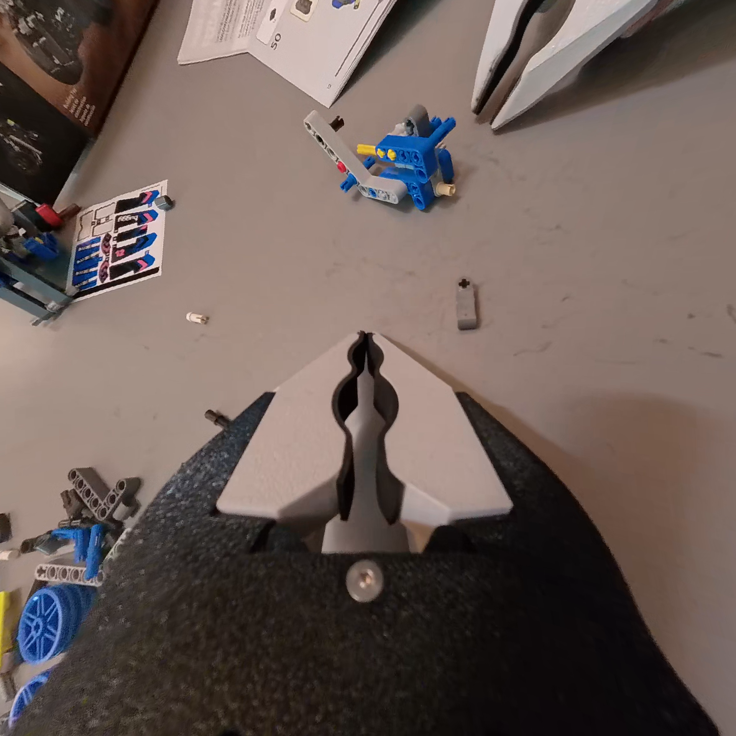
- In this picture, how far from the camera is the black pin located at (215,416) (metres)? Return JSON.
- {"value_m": 0.160}
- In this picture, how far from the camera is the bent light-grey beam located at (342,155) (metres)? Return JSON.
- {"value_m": 0.161}
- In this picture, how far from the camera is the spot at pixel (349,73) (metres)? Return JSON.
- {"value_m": 0.191}
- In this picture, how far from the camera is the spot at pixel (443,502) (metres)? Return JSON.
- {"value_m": 0.066}
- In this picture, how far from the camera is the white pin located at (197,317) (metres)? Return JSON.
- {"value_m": 0.179}
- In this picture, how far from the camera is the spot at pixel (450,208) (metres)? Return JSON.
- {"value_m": 0.159}
